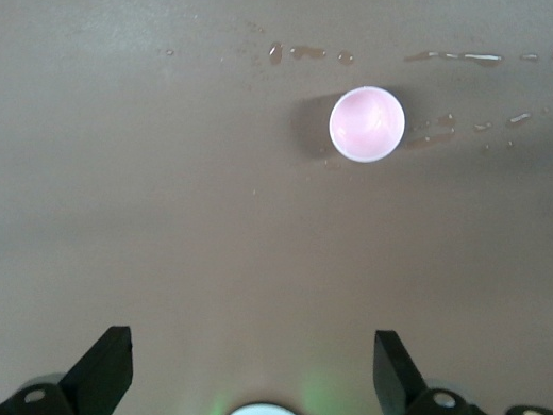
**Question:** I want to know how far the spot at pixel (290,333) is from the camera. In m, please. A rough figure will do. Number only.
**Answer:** 0.63

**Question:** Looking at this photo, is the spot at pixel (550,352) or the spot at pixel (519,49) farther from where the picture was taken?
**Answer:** spot at pixel (550,352)

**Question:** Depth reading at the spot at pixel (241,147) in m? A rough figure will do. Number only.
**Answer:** 0.53

